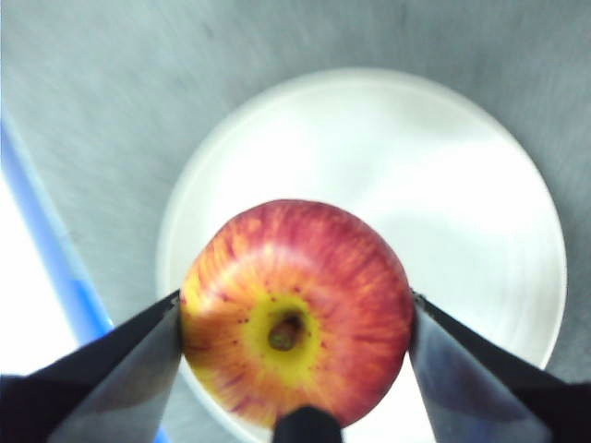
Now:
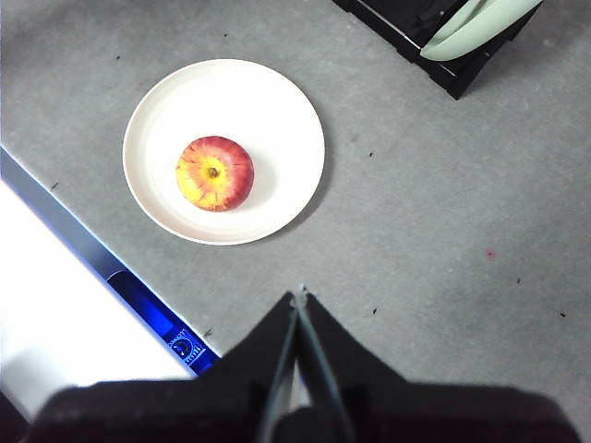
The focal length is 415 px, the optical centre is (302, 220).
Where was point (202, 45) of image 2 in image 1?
[356, 30]
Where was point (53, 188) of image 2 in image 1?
[69, 240]
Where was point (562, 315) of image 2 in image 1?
out of view
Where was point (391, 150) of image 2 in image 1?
out of view
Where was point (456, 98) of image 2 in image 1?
out of view
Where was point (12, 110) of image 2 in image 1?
[41, 93]
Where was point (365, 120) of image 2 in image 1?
out of view
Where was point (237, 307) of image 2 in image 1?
out of view
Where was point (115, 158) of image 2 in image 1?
[165, 215]
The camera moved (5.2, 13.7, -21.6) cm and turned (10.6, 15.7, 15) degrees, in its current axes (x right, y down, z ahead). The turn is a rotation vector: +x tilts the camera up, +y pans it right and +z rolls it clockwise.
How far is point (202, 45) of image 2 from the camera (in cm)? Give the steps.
Match in image 1: (356, 30)
Lens distortion: small
With the camera's turn undone = (356, 30) rotated by (-10.6, -15.7, -15) degrees = (204, 121)
Shift in y = 121 - 45 = 76 px
Pixels from centre = 121 - 220 = -99 px
Depth = (focal length * move down - pixels from centre * move ahead) / shift = (415 * 13.7 - (-99) * (-21.6)) / 76 = (5685.5 - 2138.4) / 76 = 3547.1 / 76 = 46.7 cm
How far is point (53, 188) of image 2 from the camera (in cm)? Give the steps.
Match in image 1: (69, 240)
Lens distortion: small
With the camera's turn undone = (69, 240) rotated by (-10.6, -15.7, -15) degrees = (-99, 428)
Shift in y = 428 - 188 = 240 px
Pixels from centre = 428 - 220 = 208 px
Depth = (focal length * move down - pixels from centre * move ahead) / shift = (415 * 13.7 - 208 * (-21.6)) / 240 = (5685.5 - (-4492.8)) / 240 = 10178.3 / 240 = 42.4 cm
